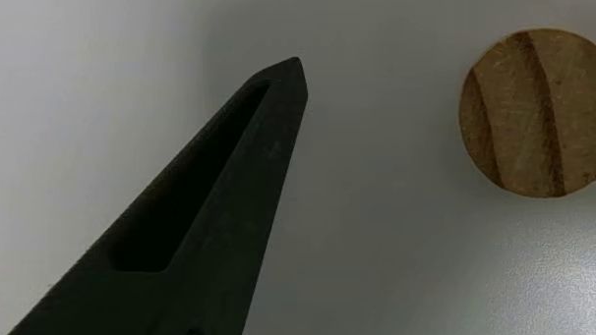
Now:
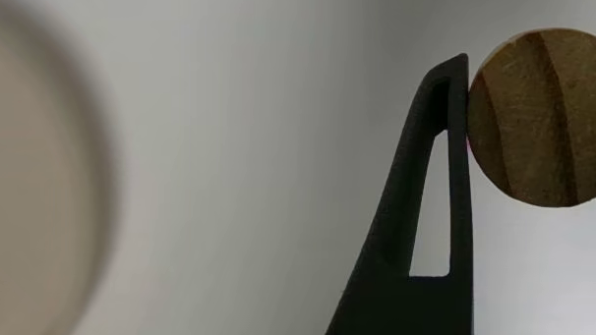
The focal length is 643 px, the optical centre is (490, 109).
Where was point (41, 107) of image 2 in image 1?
out of view
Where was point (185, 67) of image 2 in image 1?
out of view
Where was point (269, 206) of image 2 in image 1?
out of view
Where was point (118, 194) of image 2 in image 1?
out of view
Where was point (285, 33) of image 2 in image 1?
out of view
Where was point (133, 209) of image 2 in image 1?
out of view
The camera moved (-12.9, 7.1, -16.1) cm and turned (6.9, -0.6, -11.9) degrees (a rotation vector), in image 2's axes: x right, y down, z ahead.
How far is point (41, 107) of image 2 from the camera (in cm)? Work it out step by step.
In image 1: out of view, so can't triangulate
Depth by eye ≈ 30.8 cm
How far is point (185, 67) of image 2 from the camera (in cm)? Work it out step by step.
In image 1: out of view, so can't triangulate
Depth by eye ≈ 31.5 cm
